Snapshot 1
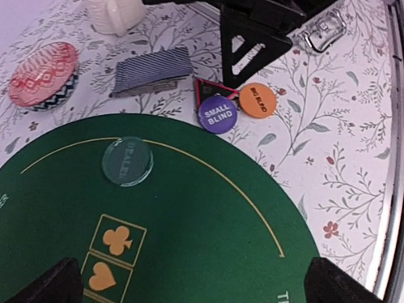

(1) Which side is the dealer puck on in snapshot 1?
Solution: left
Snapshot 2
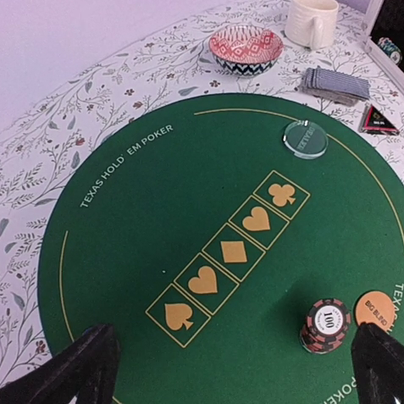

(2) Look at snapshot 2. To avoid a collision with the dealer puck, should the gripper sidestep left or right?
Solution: left
